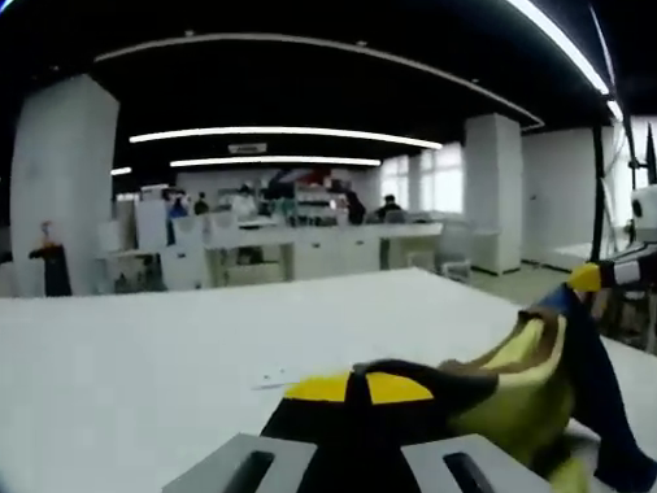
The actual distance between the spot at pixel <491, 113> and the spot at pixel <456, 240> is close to two hundred seventy-five centimetres.
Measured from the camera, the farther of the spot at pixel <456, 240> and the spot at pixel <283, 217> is the spot at pixel <283, 217>.
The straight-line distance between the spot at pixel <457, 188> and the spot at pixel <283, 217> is three hundred thirty centimetres.
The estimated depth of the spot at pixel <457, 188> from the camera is four hundred fifty-nine centimetres.
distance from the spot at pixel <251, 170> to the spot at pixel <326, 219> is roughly two hundred two centimetres
